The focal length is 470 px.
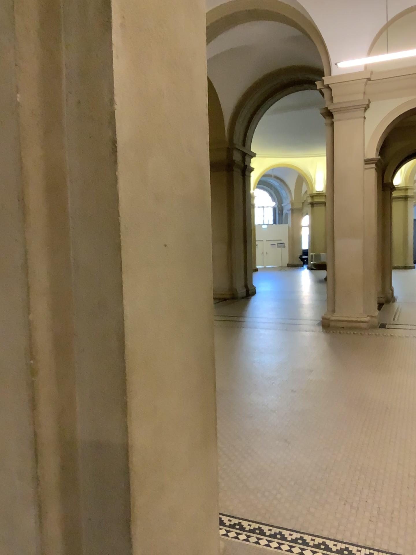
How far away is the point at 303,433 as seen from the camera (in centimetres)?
394

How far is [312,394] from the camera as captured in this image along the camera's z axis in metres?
4.84

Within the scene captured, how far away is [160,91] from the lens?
1568 millimetres

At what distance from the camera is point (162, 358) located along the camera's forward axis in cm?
158

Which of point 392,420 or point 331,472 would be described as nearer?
point 331,472

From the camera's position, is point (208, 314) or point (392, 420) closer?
point (208, 314)

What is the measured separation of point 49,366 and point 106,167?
593 mm

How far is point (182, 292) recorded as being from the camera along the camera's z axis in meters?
1.70

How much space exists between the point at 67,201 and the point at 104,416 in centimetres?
65

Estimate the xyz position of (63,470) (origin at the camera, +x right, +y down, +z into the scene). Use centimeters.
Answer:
(-43, 59, 139)

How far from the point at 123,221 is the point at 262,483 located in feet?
8.01

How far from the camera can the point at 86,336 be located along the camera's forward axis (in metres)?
1.42

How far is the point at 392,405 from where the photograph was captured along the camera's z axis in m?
4.54

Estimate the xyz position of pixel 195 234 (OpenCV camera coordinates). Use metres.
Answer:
(-0.05, -0.14, 1.77)

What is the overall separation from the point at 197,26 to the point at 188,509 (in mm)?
1821

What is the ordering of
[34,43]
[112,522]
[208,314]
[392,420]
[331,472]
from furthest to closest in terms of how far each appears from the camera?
[392,420]
[331,472]
[208,314]
[112,522]
[34,43]

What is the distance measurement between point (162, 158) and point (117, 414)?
84 cm

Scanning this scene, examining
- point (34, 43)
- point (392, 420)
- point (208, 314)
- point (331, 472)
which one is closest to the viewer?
point (34, 43)

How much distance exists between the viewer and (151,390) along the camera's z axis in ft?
4.98

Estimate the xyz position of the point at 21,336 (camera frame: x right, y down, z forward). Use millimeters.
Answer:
(-520, 181, 1305)

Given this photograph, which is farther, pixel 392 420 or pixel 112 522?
pixel 392 420

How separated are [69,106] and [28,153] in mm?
209

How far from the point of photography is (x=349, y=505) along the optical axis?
2873 millimetres
